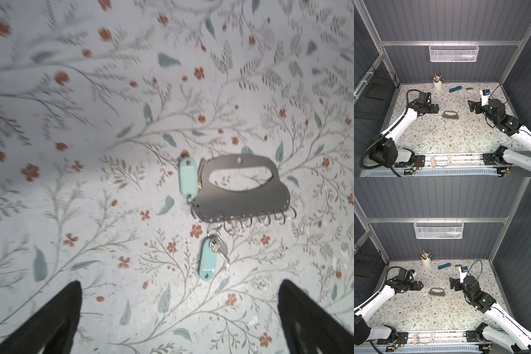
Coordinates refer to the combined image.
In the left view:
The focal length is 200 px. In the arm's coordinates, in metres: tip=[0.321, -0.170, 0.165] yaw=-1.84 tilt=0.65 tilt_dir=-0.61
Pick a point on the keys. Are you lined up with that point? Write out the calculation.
Keys: pixel (187, 180)
Going straight down, the gripper lands at: (145, 242)
Offset right in the image ≈ 0.052 m
Offset up in the image ≈ 0.071 m
Image right, in the arm's axes = (cos(yaw), sin(yaw)) = (cos(-1.84), sin(-1.84)) = (-0.266, -0.964)
Image up, in the arm's axes = (-sin(yaw), cos(yaw)) = (0.964, -0.266)
Move = offset right × image right + offset up × image up = 0.052 × (-0.266, -0.964) + 0.071 × (0.964, -0.266) = (0.055, -0.069) m
Goal = tip + move = (0.321, -0.170) + (0.055, -0.069) = (0.376, -0.239) m
Distance to move = √(0.055² + (-0.069)²) = 0.088 m
Lined up (within 0.02 m)? 0.088 ≥ 0.02, so no
